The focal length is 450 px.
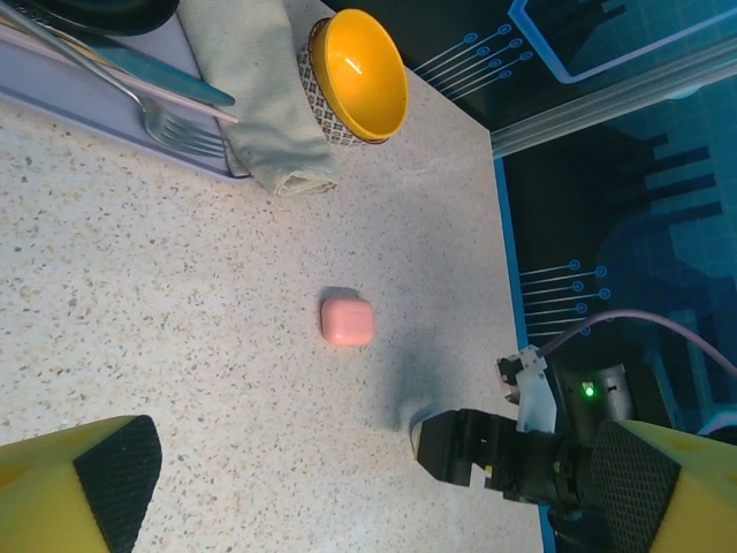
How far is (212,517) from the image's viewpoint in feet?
0.977

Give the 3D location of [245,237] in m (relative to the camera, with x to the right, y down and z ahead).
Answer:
(-0.098, -0.030, 0.359)

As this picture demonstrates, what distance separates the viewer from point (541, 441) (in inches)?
14.52

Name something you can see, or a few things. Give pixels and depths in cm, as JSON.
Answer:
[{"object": "fork", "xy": [151, 115], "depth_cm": 30.5}, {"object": "lavender tray", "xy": [69, 86], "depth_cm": 27.2}]

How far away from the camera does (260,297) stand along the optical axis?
1.183 ft

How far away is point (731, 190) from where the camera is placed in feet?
2.061

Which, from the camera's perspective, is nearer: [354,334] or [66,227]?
[66,227]

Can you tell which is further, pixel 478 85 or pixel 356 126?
pixel 478 85

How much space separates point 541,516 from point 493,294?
0.361 m

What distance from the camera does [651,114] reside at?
700 mm

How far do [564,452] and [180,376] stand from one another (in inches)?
11.53

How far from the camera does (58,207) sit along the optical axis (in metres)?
0.260

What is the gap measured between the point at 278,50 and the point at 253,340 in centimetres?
23.9

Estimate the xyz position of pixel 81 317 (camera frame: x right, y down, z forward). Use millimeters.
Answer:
(-168, 24, 259)

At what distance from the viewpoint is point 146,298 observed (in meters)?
0.291

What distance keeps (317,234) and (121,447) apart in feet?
1.140

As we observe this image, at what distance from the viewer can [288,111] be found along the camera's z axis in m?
0.371

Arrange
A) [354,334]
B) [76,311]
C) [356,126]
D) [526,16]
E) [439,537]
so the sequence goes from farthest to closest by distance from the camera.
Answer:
[526,16]
[439,537]
[354,334]
[356,126]
[76,311]
